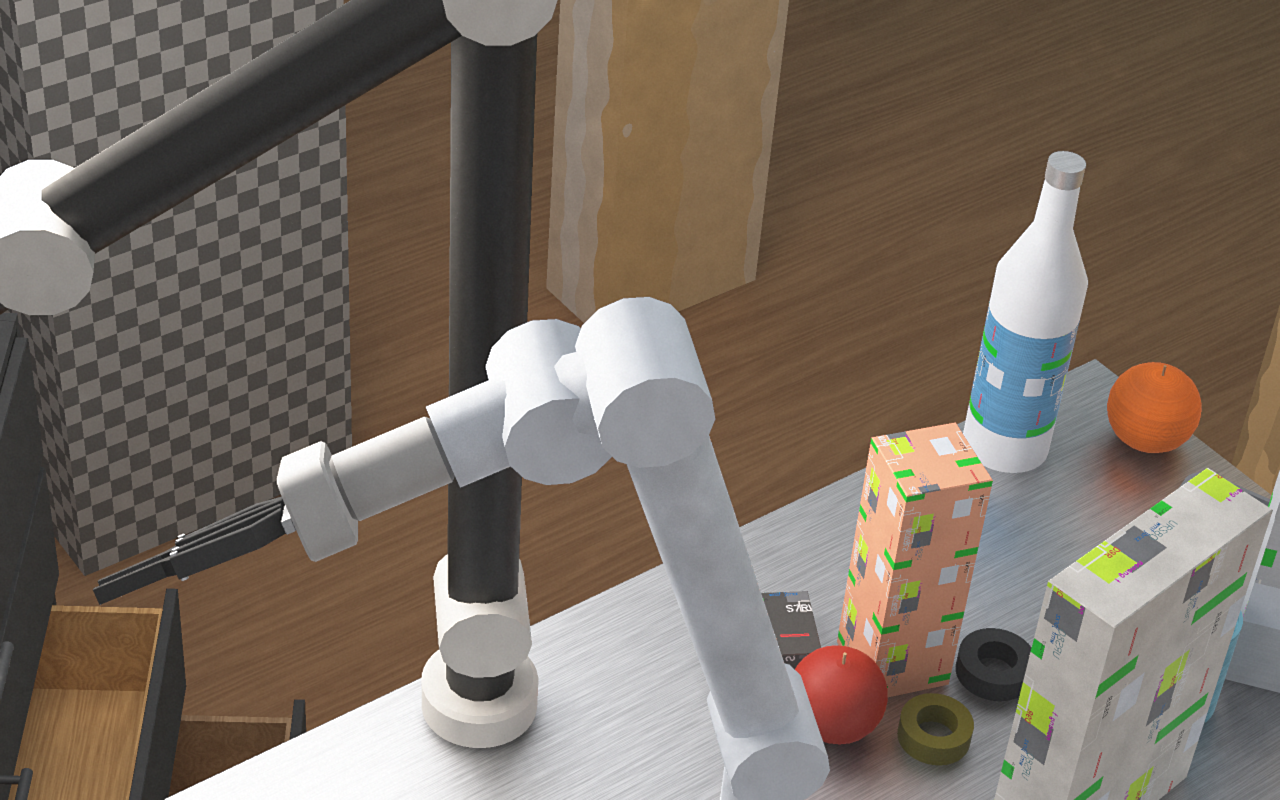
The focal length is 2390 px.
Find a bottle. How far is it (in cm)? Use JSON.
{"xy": [1030, 330], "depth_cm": 196.9}
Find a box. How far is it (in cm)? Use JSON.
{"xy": [914, 554], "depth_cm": 175.8}
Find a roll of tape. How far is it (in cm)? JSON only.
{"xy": [929, 743], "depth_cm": 180.2}
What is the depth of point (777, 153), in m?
4.018
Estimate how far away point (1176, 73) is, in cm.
429.1
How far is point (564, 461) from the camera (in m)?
1.411
